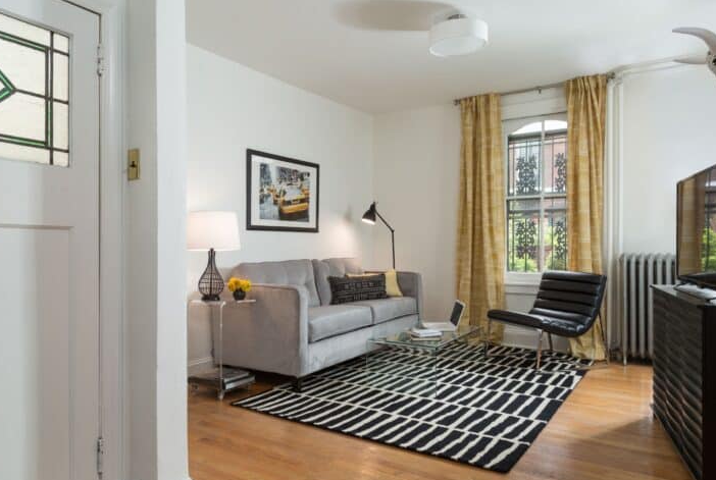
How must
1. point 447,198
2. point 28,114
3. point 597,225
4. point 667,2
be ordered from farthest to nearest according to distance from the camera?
point 447,198
point 597,225
point 667,2
point 28,114

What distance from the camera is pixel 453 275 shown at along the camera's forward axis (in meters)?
5.60

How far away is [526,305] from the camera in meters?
5.17

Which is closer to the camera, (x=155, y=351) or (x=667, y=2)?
(x=155, y=351)

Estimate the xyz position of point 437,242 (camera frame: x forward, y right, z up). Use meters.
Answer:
(5.71, 0.87, -0.02)

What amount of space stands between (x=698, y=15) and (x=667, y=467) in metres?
2.86

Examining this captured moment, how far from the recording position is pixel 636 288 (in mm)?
4457

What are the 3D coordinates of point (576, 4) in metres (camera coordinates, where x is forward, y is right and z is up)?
(3.28, 1.38, 1.49)

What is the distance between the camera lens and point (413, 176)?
5868mm

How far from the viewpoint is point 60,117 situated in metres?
1.69

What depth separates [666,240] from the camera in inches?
176

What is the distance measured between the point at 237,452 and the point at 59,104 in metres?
1.75

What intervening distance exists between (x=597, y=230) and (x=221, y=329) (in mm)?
3359

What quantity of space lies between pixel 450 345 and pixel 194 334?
7.89 feet

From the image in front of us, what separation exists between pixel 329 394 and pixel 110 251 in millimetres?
2037

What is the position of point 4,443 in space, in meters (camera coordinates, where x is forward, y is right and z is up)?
(1.54, -1.06, -0.61)

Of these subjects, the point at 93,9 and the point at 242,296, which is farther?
the point at 242,296

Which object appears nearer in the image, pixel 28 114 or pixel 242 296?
pixel 28 114

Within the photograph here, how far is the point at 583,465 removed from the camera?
2400 mm

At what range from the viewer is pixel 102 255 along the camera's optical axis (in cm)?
179

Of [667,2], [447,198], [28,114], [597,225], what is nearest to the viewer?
[28,114]

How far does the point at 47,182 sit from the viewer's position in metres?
1.63

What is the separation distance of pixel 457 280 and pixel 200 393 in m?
2.91
